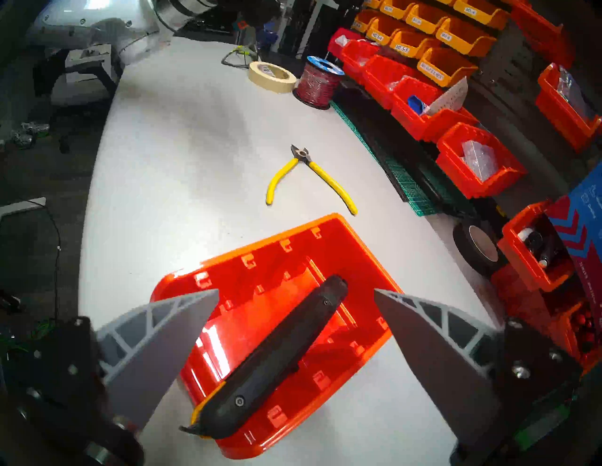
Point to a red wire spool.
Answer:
[320, 81]

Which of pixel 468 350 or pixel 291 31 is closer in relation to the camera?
pixel 468 350

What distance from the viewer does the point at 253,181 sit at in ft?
0.982

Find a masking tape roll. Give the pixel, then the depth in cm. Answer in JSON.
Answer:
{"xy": [272, 76], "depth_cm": 47.7}

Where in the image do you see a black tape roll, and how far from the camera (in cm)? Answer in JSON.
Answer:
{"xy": [479, 246], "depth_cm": 37.3}

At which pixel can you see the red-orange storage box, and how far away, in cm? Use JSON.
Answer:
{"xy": [260, 260], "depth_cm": 17.1}

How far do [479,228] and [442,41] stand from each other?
0.383 m

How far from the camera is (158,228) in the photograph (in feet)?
0.708

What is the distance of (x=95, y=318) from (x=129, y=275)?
45 millimetres

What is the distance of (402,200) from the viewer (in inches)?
15.89

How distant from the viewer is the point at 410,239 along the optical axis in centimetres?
34.4

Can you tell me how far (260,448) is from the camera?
0.296 ft

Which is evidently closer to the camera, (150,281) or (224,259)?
(224,259)

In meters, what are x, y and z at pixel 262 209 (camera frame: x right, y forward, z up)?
(-0.042, 0.277, 0.026)

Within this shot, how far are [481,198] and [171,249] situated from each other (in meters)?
0.645

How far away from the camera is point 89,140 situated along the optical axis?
1.117 m

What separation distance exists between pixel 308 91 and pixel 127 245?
0.479m

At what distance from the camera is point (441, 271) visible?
32.7 centimetres

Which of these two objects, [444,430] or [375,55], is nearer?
[444,430]

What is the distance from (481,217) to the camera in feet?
1.627

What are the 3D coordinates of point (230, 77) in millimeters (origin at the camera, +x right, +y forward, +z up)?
(-147, 470, 342)
